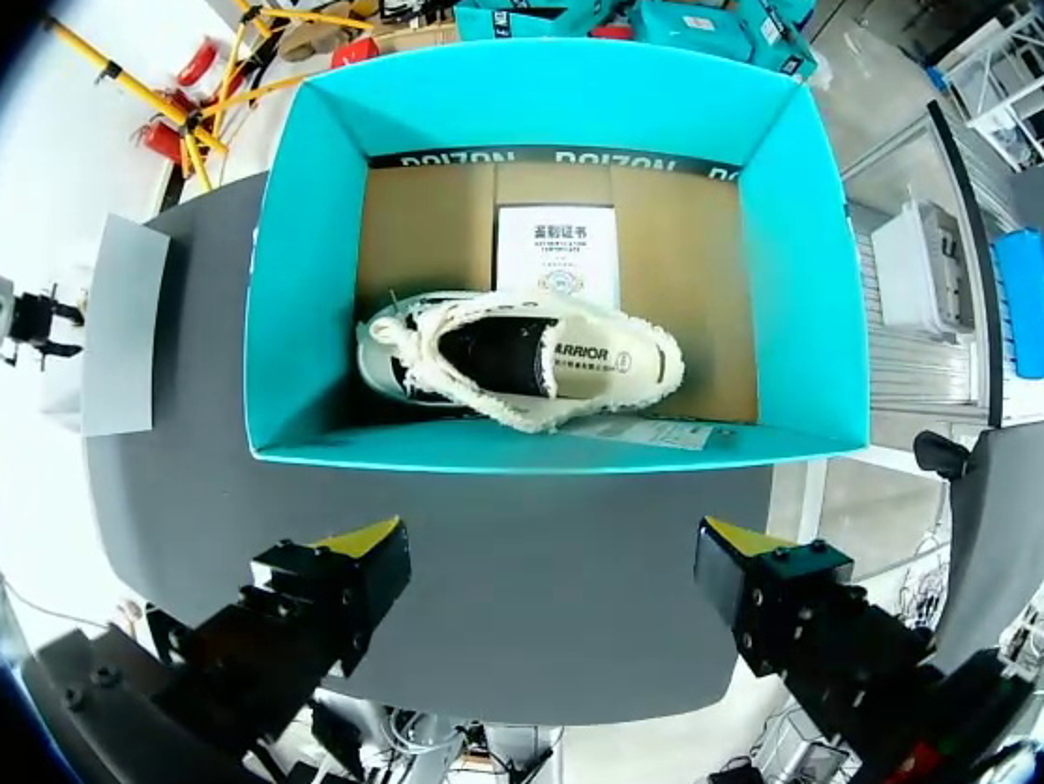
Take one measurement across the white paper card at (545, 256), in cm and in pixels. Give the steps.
Actual size ~ 11.0 cm
Edge pixels: (497, 256), (617, 256)
Apparent size = 617 - 497 = 120 px
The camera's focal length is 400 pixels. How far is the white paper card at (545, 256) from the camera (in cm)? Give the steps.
Distance from the camera = focal length * actual size / apparent size = 400 * 11.0 / 120 = 36.7 cm
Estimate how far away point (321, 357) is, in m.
0.28
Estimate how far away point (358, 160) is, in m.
0.31
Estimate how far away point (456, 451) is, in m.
0.22
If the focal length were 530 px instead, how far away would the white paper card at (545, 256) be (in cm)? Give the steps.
Distance from the camera = focal length * actual size / apparent size = 530 * 11.0 / 120 = 48.6 cm
